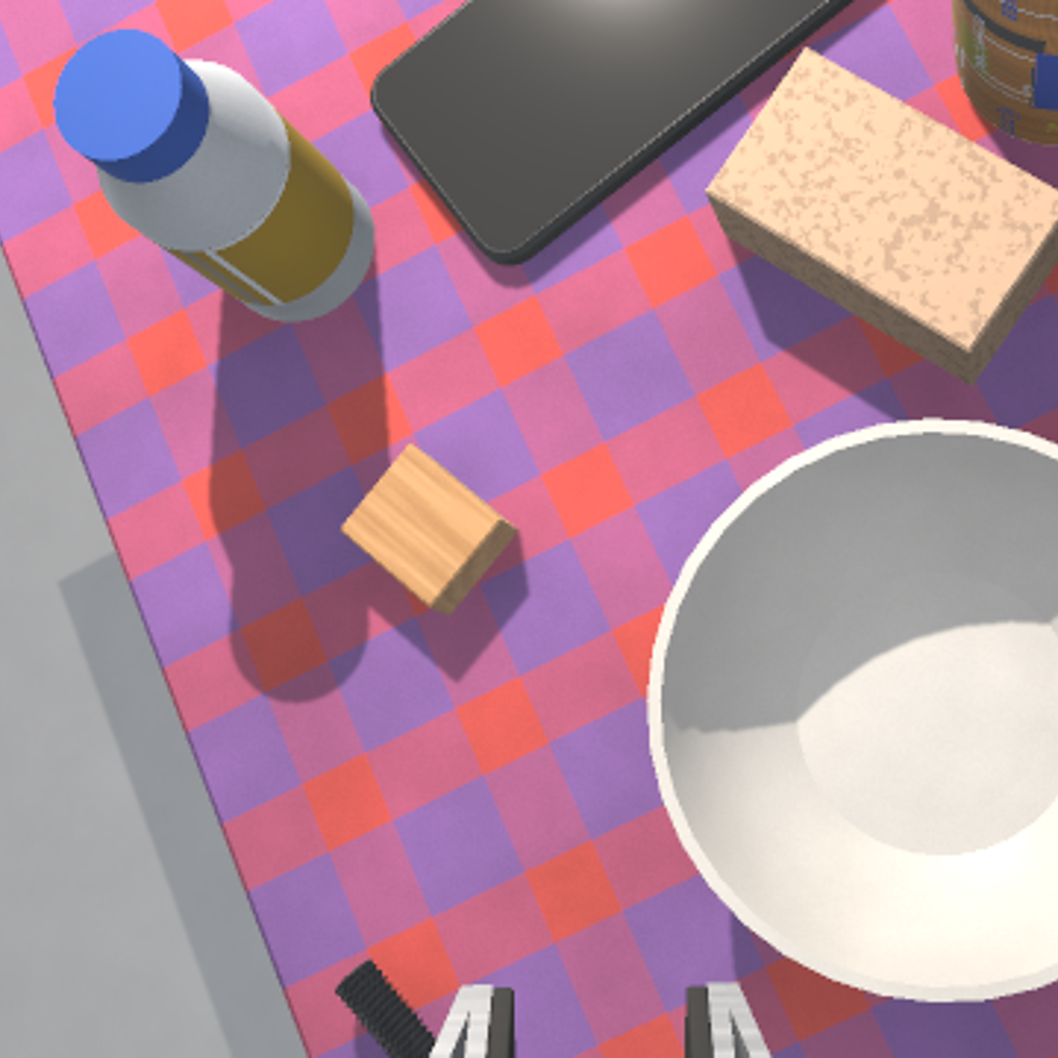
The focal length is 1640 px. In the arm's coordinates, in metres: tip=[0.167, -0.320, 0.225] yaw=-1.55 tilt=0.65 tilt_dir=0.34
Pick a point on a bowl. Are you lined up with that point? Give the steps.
Bowl: pixel (941, 709)
Where the gripper would land if lowered vertically: (827, 919)
Offset right in the image ≈ 0.026 m
Offset up in the image ≈ 0.046 m
Image right, in the arm's axes = (cos(yaw), sin(yaw)) = (cos(-1.55), sin(-1.55)) = (0.021, -1.000)
Image up, in the arm's axes = (-sin(yaw), cos(yaw)) = (1.000, 0.021)
Move = offset right * image right + offset up * image up = 0.026 * (0.021, -1.000) + 0.046 * (1.000, 0.021) = (0.047, -0.025) m
Target = tip + move = (0.167, -0.320) + (0.047, -0.025) = (0.214, -0.345) m
Length of the move = sqrt(0.047^2 + (-0.025)^2) = 0.053 m
Lined up (within 0.02 m)? 0.053 >= 0.02, so no
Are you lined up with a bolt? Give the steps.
Bolt: pixel (386, 1012)
Where the gripper would land if lowered vertically: (827, 919)
Offset right in the image ≈ -0.106 m
Offset up in the image ≈ -0.023 m
Image right, in the arm's axes = (cos(yaw), sin(yaw)) = (cos(-1.55), sin(-1.55)) = (0.021, -1.000)
Image up, in the arm's axes = (-sin(yaw), cos(yaw)) = (1.000, 0.021)
Move = offset right * image right + offset up * image up = -0.106 * (0.021, -1.000) + (-0.023) * (1.000, 0.021) = (-0.025, 0.106) m
Target = tip + move = (0.167, -0.320) + (-0.025, 0.106) = (0.142, -0.214) m
Length of the move = sqrt((-0.025)^2 + 0.106^2) = 0.109 m
Lined up (within 0.02 m)? 0.109 >= 0.02, so no
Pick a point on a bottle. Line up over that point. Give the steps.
Bottle: pixel (216, 174)
Where the gripper would land if lowered vertically: (827, 919)
Offset right in the image ≈ -0.128 m
Offset up in the image ≈ 0.165 m
Image right, in the arm's axes = (cos(yaw), sin(yaw)) = (cos(-1.55), sin(-1.55)) = (0.021, -1.000)
Image up, in the arm's axes = (-sin(yaw), cos(yaw)) = (1.000, 0.021)
Move = offset right * image right + offset up * image up = -0.128 * (0.021, -1.000) + 0.165 * (1.000, 0.021) = (0.162, 0.131) m
Target = tip + move = (0.167, -0.320) + (0.162, 0.131) = (0.329, -0.189) m
Length of the move = sqrt(0.162^2 + 0.131^2) = 0.208 m
Already lined up (within 0.02 m)? 0.208 >= 0.02, so no
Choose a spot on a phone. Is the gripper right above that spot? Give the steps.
Phone: pixel (568, 101)
Where the gripper would land if lowered vertically: (827, 919)
Offset right in the image ≈ -0.064 m
Offset up in the image ≈ 0.206 m
Image right, in the arm's axes = (cos(yaw), sin(yaw)) = (cos(-1.55), sin(-1.55)) = (0.021, -1.000)
Image up, in the arm's axes = (-sin(yaw), cos(yaw)) = (1.000, 0.021)
Move = offset right * image right + offset up * image up = -0.064 * (0.021, -1.000) + 0.206 * (1.000, 0.021) = (0.205, 0.068) m
Target = tip + move = (0.167, -0.320) + (0.205, 0.068) = (0.372, -0.252) m
Length of the move = sqrt(0.205^2 + 0.068^2) = 0.216 m
Lined up (within 0.02 m)? 0.216 >= 0.02, so no
